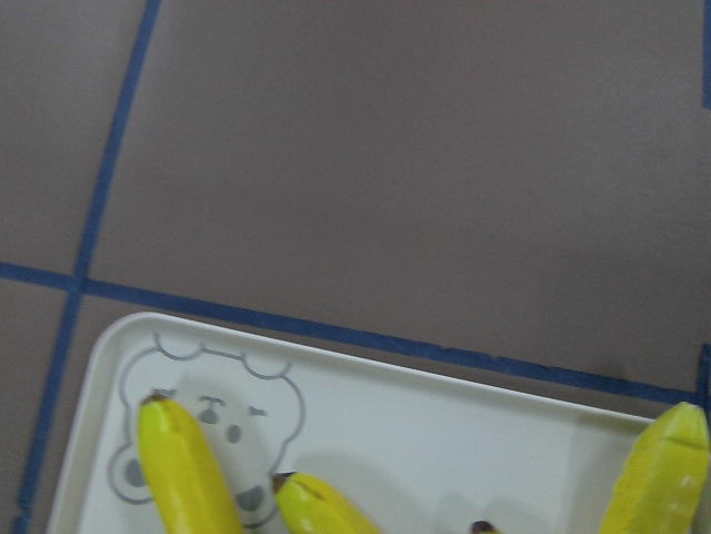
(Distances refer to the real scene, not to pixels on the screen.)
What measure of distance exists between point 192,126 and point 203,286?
0.106m

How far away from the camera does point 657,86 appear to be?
0.335m

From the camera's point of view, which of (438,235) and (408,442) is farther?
(438,235)

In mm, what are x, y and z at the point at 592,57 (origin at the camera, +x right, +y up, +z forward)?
(156, 140, 339)

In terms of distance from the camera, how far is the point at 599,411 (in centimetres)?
29.9

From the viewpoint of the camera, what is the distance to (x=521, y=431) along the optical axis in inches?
11.76

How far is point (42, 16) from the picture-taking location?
357 mm

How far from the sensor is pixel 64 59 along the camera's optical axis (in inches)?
13.78

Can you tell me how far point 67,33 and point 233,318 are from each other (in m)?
0.231

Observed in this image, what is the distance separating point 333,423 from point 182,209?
0.164 metres

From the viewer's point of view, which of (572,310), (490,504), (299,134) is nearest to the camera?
(490,504)

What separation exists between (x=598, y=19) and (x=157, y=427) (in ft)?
1.229

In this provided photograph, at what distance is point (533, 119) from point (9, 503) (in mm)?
398

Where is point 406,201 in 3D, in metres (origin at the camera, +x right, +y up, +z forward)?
(0.032, 0.043, 0.327)

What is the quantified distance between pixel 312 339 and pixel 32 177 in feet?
0.697

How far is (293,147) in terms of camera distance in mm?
334

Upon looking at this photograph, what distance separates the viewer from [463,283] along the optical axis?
0.318 metres

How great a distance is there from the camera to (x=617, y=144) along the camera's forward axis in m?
0.329

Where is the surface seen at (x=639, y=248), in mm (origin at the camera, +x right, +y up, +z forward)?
(174, 13, 317)

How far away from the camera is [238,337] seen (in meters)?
0.315

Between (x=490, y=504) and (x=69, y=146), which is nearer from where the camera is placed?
(x=490, y=504)

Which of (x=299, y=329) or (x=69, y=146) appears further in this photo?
(x=69, y=146)

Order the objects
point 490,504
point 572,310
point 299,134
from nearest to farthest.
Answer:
point 490,504 → point 572,310 → point 299,134
